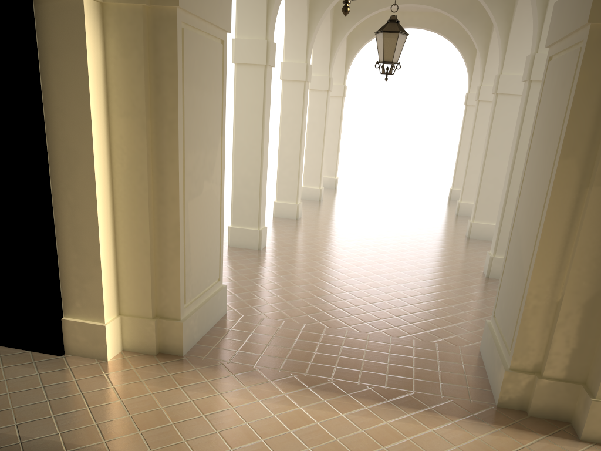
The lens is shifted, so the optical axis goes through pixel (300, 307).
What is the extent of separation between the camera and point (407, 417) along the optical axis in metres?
5.07

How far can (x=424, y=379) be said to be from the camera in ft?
19.2

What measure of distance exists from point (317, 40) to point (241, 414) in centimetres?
1475

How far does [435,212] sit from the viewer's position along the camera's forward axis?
17.4 meters

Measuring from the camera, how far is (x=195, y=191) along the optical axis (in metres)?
5.78

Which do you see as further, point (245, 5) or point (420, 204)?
point (420, 204)

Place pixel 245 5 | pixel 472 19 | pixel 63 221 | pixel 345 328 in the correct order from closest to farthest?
1. pixel 63 221
2. pixel 345 328
3. pixel 245 5
4. pixel 472 19

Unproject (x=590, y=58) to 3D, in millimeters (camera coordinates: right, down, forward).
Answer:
(2408, -2066, 4265)

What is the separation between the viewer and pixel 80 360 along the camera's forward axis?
5701 millimetres

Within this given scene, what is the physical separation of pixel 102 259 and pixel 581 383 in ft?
16.5

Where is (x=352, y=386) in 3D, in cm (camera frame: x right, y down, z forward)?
(56, 86, 557)

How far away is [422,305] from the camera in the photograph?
8255mm

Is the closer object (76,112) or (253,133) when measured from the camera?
(76,112)

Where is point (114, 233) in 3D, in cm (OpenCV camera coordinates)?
(-201, -80, 556)

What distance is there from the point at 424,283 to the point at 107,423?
21.1 ft

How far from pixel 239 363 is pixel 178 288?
43.0 inches

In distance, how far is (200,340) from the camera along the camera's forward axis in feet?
21.0

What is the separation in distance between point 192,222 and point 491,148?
9.72 meters

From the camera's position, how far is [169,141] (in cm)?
522

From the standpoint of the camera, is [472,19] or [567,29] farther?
[472,19]

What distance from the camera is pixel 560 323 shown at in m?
4.92

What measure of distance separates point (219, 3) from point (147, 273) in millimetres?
3063

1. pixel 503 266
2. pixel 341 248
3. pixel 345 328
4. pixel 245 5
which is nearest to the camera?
pixel 503 266
